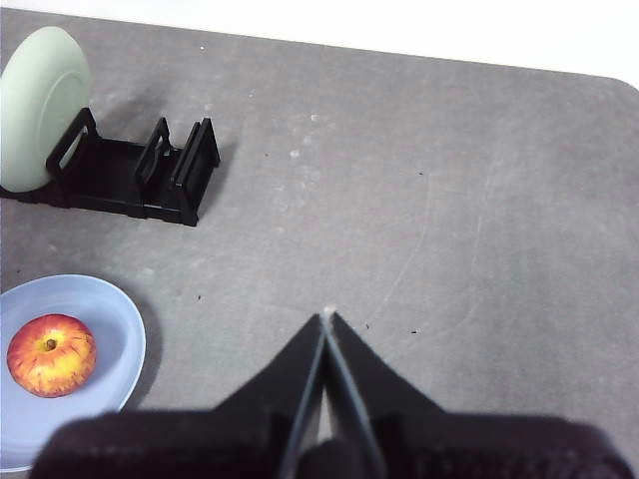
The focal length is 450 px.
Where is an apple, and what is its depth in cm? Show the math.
Position in the image: (52, 349)
Edges: (51, 314), (51, 396)
Span in the image = 396 - 314 = 82 px
True span: about 7.5 cm
Distance = focal length * true span / span in the image = 450 * 7.5 / 82 = 41.2 cm
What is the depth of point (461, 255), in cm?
56.4
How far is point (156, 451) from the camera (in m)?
0.05
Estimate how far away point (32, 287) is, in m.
0.50
